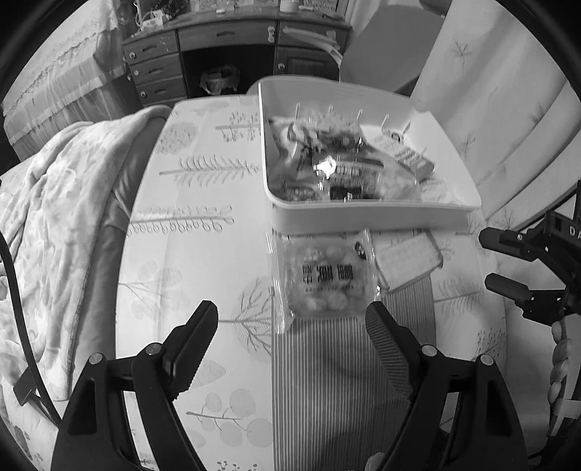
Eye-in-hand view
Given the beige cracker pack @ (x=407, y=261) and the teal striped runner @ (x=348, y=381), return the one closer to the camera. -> the teal striped runner
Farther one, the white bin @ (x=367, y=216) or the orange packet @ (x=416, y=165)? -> the orange packet
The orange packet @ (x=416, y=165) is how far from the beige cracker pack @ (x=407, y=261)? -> 14.1cm
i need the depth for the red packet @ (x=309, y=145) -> 25.9cm
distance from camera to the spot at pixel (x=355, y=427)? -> 19.7cm
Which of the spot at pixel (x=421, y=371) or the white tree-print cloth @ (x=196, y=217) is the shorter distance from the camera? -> the spot at pixel (x=421, y=371)
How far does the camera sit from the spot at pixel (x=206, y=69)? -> 106.2cm
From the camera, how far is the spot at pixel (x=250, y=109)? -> 35.9cm
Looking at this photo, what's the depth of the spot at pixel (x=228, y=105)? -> 36.2cm
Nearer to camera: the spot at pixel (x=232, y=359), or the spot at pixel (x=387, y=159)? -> the spot at pixel (x=232, y=359)
